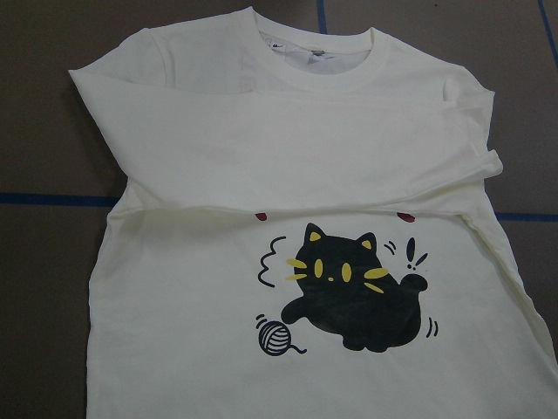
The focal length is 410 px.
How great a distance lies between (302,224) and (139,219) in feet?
0.526

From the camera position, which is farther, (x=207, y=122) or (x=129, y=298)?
(x=207, y=122)

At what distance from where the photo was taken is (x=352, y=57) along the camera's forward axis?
1.688 ft

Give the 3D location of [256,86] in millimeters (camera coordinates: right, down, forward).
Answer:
(-26, -141, 459)

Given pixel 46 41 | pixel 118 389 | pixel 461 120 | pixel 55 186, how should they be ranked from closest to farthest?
pixel 118 389
pixel 55 186
pixel 46 41
pixel 461 120

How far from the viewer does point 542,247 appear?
0.508 meters

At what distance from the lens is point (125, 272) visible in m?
0.359

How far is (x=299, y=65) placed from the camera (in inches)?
19.16

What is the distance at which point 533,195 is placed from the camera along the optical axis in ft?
1.739

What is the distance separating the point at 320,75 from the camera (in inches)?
19.32

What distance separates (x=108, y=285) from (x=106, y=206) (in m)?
0.073

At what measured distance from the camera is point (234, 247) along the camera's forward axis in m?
0.394

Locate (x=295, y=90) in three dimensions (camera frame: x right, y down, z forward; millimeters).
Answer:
(18, -142, 473)

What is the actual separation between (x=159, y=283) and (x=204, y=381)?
0.308 ft

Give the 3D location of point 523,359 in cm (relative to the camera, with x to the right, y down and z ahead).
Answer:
(27.0, 16.3, 44.7)

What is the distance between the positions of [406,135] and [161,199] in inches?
11.96

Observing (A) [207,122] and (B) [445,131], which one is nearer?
(A) [207,122]

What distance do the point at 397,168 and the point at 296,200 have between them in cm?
13.6

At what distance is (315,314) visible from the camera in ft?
1.303

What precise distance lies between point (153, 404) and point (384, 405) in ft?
0.698

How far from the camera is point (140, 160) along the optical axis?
1.288 feet

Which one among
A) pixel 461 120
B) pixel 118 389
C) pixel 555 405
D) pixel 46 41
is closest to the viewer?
pixel 118 389

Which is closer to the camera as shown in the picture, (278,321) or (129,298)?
(129,298)
